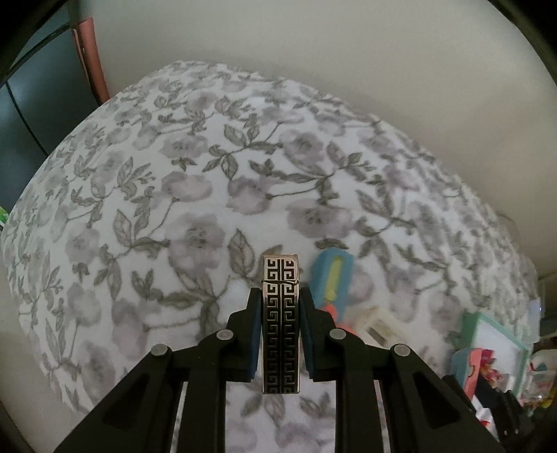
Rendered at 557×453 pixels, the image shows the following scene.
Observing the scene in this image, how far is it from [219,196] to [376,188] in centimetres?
20.0

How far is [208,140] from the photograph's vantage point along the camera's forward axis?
266mm

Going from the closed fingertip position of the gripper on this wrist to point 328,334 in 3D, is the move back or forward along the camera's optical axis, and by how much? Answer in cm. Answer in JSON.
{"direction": "back", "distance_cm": 5.6}

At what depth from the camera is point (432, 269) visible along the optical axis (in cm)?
21.9

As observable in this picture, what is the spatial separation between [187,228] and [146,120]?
252mm

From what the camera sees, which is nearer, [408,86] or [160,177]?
[160,177]

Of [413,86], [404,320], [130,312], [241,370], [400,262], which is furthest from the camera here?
[413,86]

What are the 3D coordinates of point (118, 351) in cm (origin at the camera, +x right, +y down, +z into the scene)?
(-16.0, 11.2, 14.9)

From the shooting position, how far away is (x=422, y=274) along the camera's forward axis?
0.22 metres

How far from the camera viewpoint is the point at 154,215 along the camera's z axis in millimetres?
212

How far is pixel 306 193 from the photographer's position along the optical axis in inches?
9.56

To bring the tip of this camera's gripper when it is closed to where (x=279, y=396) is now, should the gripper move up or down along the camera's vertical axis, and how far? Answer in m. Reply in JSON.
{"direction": "down", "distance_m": 0.106}

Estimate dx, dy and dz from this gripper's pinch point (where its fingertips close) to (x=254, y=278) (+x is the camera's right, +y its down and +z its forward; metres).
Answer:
(-0.021, 0.001, 0.067)

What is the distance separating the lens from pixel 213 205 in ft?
0.74

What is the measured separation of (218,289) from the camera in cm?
18.9

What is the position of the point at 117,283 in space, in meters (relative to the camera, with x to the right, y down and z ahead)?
(-0.169, 0.046, 0.177)

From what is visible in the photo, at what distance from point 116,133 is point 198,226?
0.912ft

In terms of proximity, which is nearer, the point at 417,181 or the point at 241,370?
the point at 241,370

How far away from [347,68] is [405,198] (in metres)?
0.29

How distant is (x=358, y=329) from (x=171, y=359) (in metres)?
0.18

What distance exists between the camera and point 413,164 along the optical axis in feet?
0.96

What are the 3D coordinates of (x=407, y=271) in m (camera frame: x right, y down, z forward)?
(0.152, 0.037, 0.215)

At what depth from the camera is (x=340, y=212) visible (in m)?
0.23

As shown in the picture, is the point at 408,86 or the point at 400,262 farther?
the point at 408,86

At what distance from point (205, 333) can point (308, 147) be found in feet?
0.85

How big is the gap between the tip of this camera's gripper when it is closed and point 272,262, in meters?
0.03

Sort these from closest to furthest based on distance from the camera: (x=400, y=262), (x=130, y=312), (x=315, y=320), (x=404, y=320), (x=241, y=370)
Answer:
(x=241, y=370)
(x=315, y=320)
(x=130, y=312)
(x=404, y=320)
(x=400, y=262)
